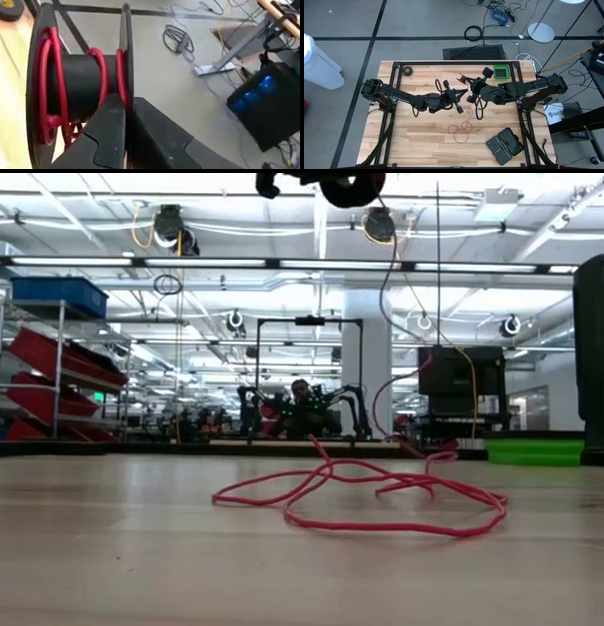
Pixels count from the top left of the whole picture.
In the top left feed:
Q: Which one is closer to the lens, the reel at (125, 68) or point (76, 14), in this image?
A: reel at (125, 68)
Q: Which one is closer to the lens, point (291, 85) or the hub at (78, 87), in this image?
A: hub at (78, 87)
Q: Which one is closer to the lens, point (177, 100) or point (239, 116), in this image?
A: point (177, 100)
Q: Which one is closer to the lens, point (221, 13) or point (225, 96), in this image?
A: point (225, 96)
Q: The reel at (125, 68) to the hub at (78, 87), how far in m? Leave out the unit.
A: 0.02
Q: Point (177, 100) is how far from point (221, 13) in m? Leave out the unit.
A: 2.27
